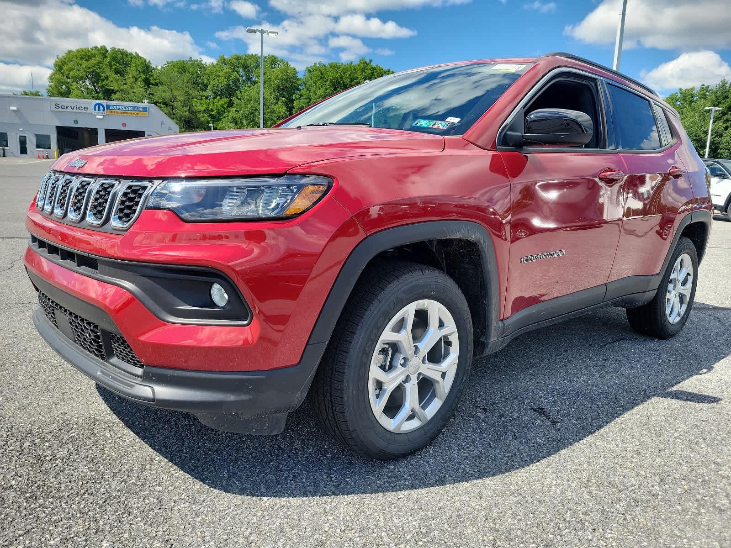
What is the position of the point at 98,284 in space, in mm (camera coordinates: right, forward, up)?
(-904, 1892, -35)

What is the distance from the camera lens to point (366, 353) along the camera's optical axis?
2.02 metres

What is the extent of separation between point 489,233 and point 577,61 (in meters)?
1.45

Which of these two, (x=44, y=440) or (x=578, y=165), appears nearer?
(x=44, y=440)

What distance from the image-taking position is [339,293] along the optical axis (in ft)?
6.19

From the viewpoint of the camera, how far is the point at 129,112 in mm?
49438

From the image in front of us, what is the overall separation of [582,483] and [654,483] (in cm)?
28

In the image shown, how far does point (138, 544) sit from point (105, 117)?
5415 centimetres

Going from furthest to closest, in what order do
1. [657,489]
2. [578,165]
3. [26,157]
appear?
[26,157]
[578,165]
[657,489]

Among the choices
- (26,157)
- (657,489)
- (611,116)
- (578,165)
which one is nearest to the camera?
(657,489)

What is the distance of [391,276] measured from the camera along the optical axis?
82.4 inches

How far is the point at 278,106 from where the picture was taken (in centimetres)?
6781

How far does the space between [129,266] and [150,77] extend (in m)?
82.3

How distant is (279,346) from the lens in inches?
71.0

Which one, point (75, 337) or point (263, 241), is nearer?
point (263, 241)

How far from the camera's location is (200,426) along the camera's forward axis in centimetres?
251

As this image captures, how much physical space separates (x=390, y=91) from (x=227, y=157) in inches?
65.1

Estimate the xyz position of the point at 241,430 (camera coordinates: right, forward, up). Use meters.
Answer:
(-0.43, 1.93, -0.54)

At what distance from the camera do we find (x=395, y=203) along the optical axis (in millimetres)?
2004

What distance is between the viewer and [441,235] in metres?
2.17

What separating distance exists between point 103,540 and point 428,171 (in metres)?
1.67

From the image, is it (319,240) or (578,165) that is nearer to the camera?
(319,240)

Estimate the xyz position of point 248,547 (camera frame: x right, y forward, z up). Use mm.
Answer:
(-366, 1747, -855)
